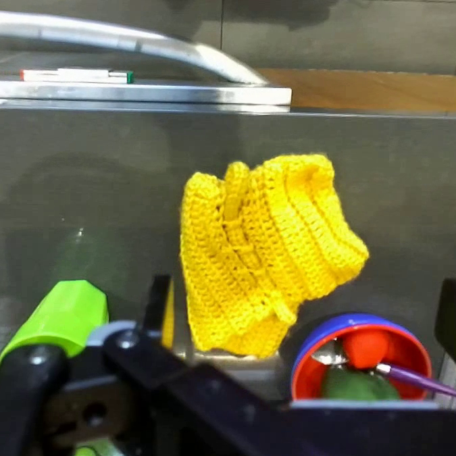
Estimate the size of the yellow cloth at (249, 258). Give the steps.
Physical span: about 16.8 cm
Opposite edges: (182, 267), (365, 245)
Span in the image = sqrt((365 - 182)^2 + (267 - 245)^2) = 184 px
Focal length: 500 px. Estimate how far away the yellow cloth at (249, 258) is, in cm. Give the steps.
Distance from the camera = focal length * physical span / span in the image = 500 * 16.8 / 184 = 45.7 cm
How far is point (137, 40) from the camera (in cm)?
48.5
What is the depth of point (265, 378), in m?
0.552
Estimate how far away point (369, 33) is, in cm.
121.5
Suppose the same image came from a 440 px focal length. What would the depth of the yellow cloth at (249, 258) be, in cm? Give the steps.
Distance from the camera = focal length * physical span / span in the image = 440 * 16.8 / 184 = 40.2 cm
